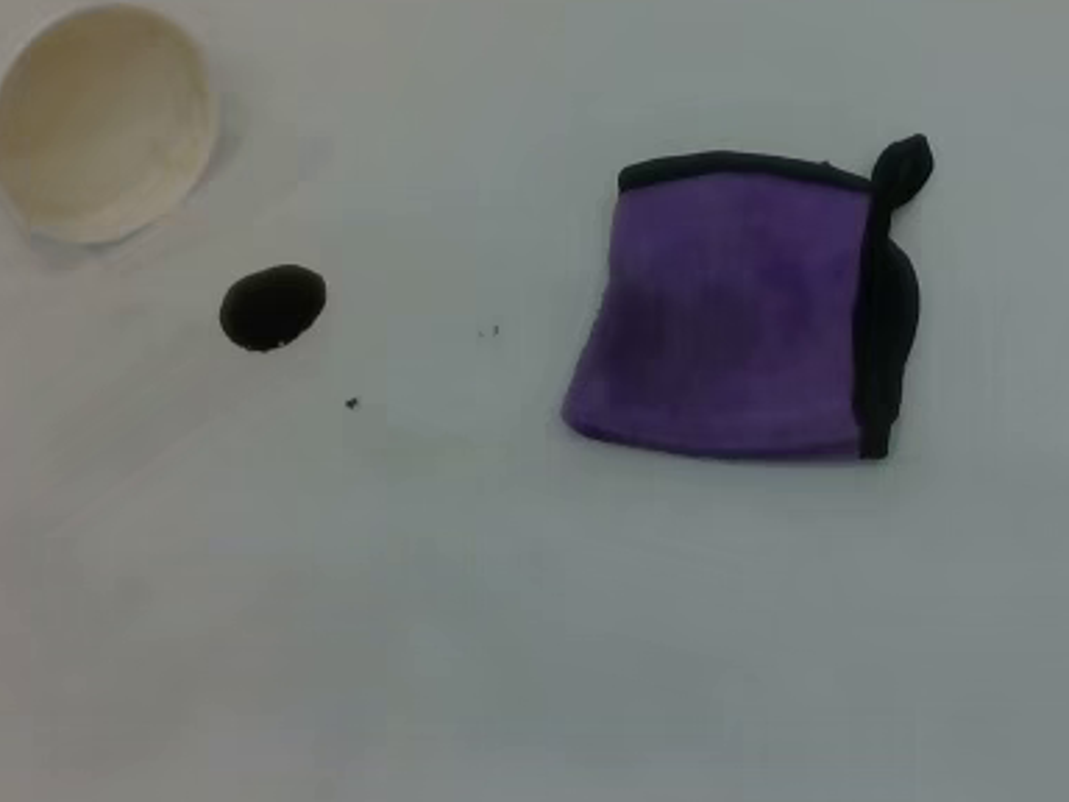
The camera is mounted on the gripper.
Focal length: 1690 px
Q1. A scan reads the image's pixels row by row starting from the bottom. Which does it reach first, the purple rag or the cup?
A1. the purple rag

Q2. In a mirror-image copy of this photo, is the purple rag to the left or right of the cup?
A2. left

Q3. After exchanging the two side halves of this picture, would the right half contain the cup?
A3. yes

Q4. If y grows downward from the top of the photo, does the cup have a bigger y than the purple rag?
A4. no

